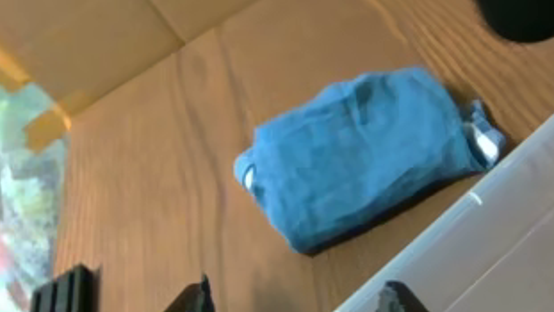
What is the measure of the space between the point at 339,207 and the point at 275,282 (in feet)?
0.274

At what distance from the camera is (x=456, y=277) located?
0.888 ft

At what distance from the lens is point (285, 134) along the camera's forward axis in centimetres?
46.0

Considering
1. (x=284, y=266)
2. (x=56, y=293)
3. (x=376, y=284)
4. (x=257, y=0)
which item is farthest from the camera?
(x=257, y=0)

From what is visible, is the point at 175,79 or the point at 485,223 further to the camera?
the point at 175,79

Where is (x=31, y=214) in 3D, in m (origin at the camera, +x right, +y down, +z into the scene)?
(-0.404, 0.095, 0.972)

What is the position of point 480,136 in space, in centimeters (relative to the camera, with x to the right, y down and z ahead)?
(15.4, -1.5, 43.1)

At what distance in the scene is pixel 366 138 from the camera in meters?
0.451

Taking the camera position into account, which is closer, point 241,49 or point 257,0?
point 241,49

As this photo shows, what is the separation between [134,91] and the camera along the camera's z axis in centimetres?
83.5

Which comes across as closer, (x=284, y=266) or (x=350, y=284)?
(x=350, y=284)

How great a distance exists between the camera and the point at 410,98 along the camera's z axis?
450mm

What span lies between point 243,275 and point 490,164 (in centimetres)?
21.8

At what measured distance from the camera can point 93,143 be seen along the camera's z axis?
2.586 feet

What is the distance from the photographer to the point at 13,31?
789 mm

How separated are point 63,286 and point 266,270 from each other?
21.6cm

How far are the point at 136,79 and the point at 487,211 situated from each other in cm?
68.5

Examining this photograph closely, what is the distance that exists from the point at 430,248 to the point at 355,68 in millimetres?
370

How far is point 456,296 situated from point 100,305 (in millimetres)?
385

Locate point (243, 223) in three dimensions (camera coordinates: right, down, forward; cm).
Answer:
(-3.0, 6.1, 53.2)

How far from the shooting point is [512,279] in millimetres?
289

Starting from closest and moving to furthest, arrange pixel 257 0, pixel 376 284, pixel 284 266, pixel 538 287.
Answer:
pixel 376 284, pixel 538 287, pixel 284 266, pixel 257 0

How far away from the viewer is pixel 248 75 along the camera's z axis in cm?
70.2
